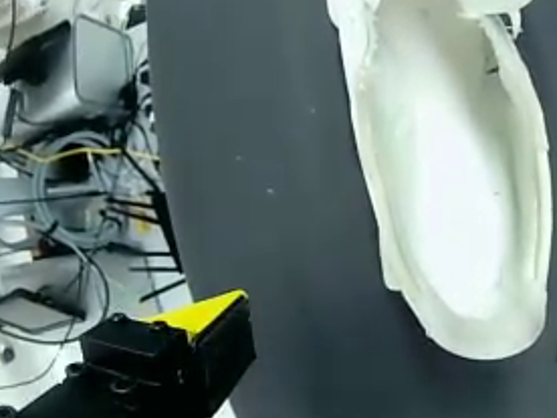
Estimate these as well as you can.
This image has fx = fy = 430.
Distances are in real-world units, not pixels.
A straight line from pixel (164, 368) to pixel (497, 416) would be 26.0 centimetres long.
From where the picture was taken, pixel (497, 416) is about 24.4 centimetres away.
Measured from the camera, the farther of pixel (247, 1) and pixel (164, 368) is pixel (247, 1).
Judging by eye, pixel (233, 188) is 28.3 centimetres from the camera.
